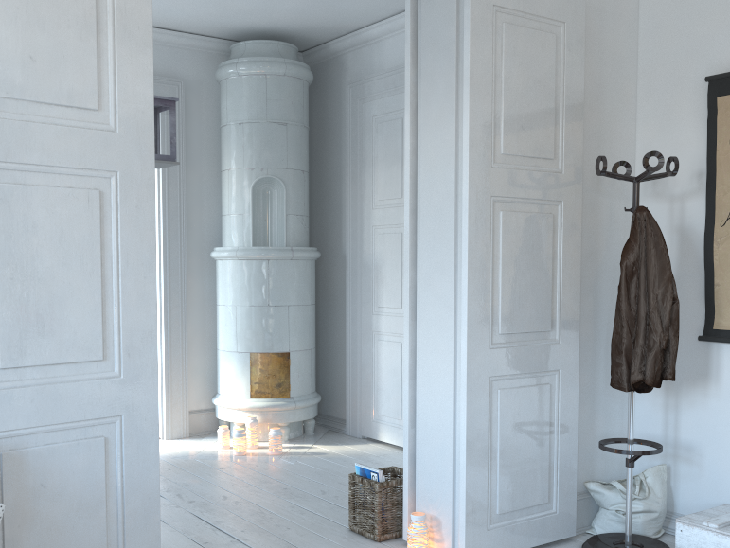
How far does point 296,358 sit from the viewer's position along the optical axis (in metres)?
5.73

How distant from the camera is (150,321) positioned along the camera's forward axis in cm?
252

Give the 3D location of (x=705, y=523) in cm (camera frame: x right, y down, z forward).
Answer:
(133, 97, 326)

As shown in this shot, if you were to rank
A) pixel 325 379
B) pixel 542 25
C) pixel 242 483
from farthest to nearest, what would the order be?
1. pixel 325 379
2. pixel 242 483
3. pixel 542 25

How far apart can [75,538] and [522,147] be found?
2.23 metres

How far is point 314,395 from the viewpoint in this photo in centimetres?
591

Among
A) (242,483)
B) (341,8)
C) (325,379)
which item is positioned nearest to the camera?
(242,483)

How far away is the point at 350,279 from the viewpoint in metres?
5.95

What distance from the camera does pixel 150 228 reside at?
2522 millimetres

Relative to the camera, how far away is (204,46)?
5.94 meters

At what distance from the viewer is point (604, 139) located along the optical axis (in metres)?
3.88

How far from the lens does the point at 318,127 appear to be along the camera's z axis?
638 centimetres

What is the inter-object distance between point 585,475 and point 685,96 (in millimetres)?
1758

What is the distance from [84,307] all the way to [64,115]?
21.1 inches

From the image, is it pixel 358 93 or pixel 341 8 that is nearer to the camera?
pixel 341 8

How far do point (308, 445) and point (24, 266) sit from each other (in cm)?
361

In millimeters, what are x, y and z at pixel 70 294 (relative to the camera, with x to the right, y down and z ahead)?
(-829, 58, 2341)

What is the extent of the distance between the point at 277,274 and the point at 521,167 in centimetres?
255

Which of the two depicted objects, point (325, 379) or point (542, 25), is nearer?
point (542, 25)

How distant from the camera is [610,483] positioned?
3.78 meters

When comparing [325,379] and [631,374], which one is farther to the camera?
[325,379]

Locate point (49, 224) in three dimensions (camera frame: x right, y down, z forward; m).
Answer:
(-0.87, -0.14, 2.30)

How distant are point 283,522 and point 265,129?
9.22 ft
